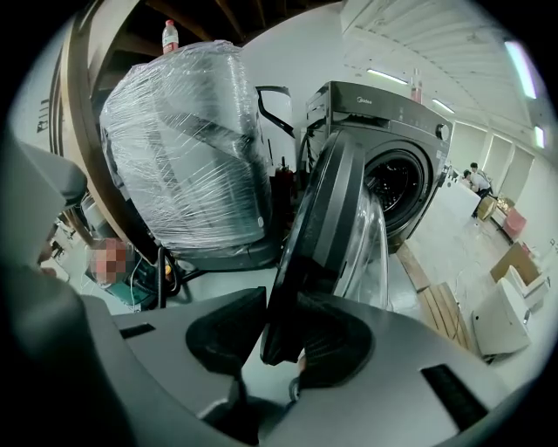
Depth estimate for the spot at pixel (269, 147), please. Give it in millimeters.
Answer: 1073
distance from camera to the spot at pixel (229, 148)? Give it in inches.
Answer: 15.1
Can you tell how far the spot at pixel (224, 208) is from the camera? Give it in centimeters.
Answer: 48.8
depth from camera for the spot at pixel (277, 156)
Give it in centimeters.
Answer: 113.6
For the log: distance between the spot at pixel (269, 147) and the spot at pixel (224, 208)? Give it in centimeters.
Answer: 86.7
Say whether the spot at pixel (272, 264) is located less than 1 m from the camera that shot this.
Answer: yep
